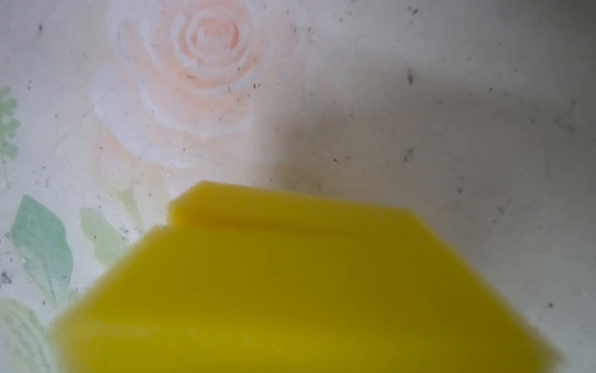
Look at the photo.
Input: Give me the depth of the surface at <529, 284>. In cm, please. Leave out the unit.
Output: 13
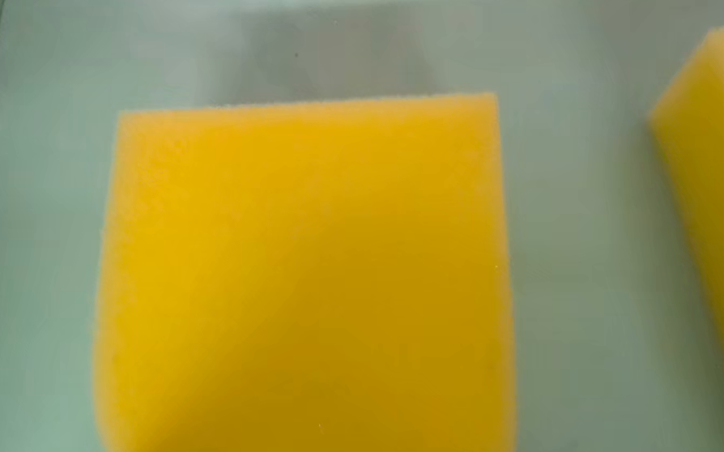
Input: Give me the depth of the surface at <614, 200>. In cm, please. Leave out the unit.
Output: 12
